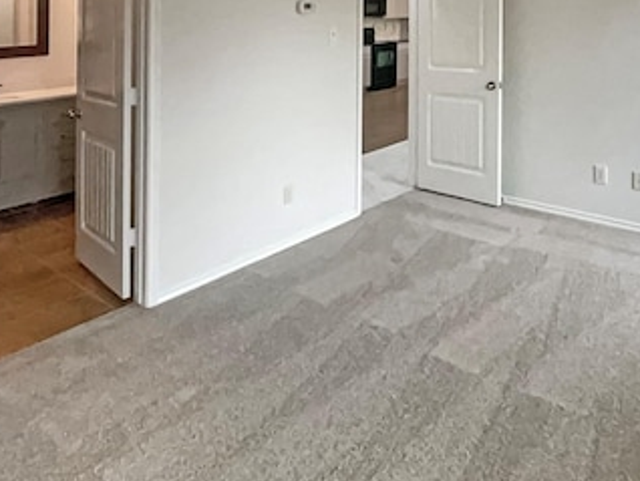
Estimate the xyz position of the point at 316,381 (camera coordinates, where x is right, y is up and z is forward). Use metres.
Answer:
(0.00, -0.57, 2.74)

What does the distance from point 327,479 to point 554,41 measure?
3.54 meters

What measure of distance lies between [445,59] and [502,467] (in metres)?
3.51

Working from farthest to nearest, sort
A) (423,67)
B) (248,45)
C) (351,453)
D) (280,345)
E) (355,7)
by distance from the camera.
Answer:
1. (423,67)
2. (355,7)
3. (248,45)
4. (280,345)
5. (351,453)

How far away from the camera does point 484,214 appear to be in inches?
187

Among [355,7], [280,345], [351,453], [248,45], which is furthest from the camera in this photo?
[355,7]

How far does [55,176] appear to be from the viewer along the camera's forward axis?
5.32 metres

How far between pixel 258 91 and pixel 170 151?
0.72 metres

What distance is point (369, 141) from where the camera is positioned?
7462mm

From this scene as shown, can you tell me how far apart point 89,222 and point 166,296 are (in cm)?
75

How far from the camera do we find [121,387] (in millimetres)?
2734

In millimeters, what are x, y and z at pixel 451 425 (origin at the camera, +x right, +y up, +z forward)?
(496, -669, 2434)

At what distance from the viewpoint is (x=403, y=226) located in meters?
4.53

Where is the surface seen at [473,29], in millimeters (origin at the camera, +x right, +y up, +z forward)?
(1205, 1652, 4640)

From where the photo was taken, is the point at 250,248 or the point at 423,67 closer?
the point at 250,248

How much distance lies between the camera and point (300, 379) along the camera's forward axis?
2756mm

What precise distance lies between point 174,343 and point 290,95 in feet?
5.75

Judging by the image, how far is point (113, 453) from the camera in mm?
2352

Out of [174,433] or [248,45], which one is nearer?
[174,433]

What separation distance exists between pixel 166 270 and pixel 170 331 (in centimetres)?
43

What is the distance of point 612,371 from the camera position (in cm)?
273

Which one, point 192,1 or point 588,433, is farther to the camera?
point 192,1

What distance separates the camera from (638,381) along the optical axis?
104 inches
